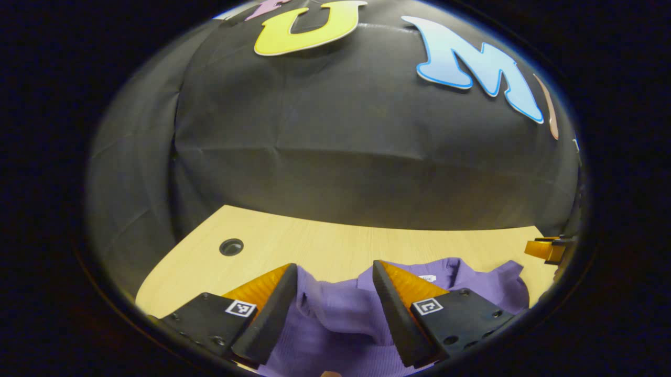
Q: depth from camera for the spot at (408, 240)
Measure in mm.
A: roughly 338 mm
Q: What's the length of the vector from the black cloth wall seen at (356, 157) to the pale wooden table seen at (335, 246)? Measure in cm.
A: roughly 21.3 cm
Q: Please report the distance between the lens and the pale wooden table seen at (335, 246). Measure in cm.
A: roughly 32.9 cm
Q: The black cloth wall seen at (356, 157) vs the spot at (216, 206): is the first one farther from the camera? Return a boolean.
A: false
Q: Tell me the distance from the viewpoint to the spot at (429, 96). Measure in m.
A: roughly 0.235 m
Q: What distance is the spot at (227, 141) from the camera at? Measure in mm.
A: roughly 413 mm
